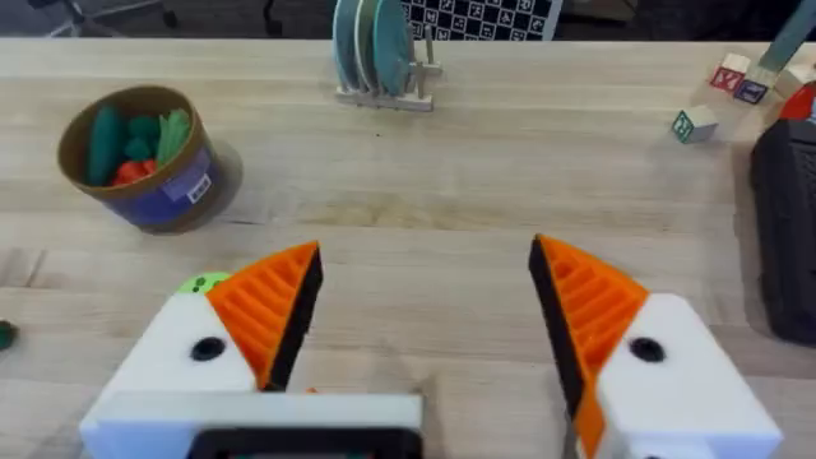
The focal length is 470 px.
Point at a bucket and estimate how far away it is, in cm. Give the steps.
Location: (168, 198)
Edges: (93, 105), (202, 213)
Span in pixels = √((202 − 93)² + (213 − 105)²) = 153 px
True span ≈ 15.7 cm
Distance from the camera = focal length × true span ÷ span in pixels = 470 × 15.7 ÷ 153 = 48.2 cm
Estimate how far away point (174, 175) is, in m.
0.45
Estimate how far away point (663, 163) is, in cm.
53.8
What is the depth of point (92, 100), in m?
0.64
